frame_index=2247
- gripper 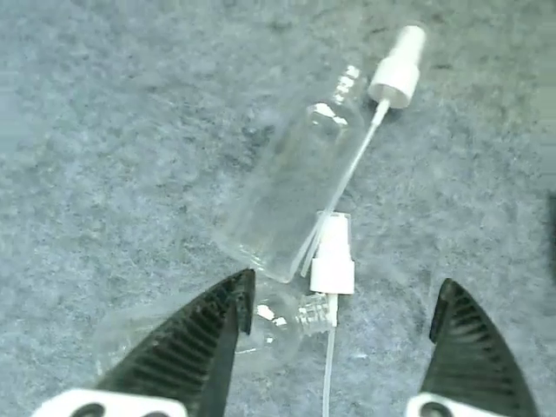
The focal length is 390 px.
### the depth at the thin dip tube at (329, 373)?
211mm

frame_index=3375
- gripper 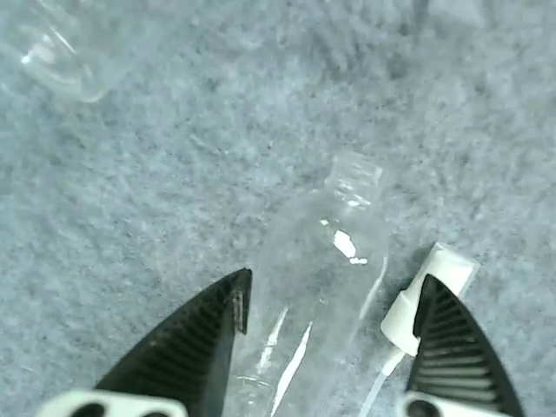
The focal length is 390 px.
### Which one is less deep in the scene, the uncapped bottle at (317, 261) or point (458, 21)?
point (458, 21)

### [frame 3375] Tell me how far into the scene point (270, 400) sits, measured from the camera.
177mm

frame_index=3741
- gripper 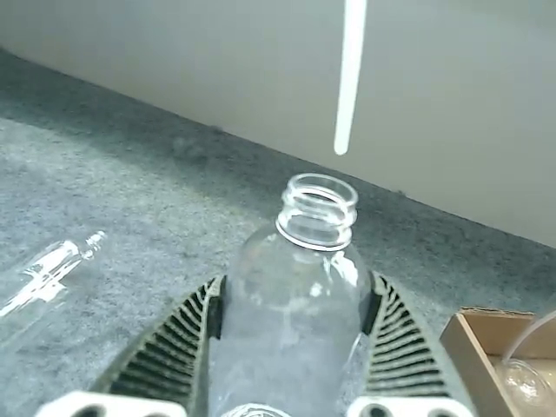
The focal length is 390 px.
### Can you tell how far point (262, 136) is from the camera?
498mm

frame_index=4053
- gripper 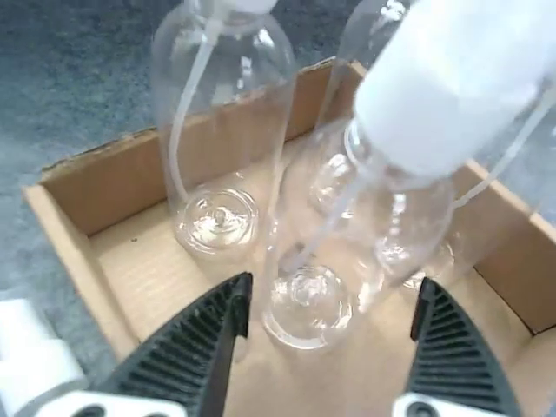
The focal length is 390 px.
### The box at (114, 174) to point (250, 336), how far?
83mm

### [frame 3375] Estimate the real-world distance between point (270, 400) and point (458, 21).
169mm

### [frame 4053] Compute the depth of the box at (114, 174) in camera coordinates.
152mm

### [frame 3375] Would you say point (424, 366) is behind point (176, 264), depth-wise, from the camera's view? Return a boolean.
false

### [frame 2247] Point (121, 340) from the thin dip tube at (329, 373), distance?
115mm

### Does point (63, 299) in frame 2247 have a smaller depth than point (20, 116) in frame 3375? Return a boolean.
false

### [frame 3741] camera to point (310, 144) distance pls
480mm

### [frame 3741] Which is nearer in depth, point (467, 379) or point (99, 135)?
point (467, 379)

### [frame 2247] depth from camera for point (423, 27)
220mm

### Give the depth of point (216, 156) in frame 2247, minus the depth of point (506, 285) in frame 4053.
44mm

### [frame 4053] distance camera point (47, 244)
163mm

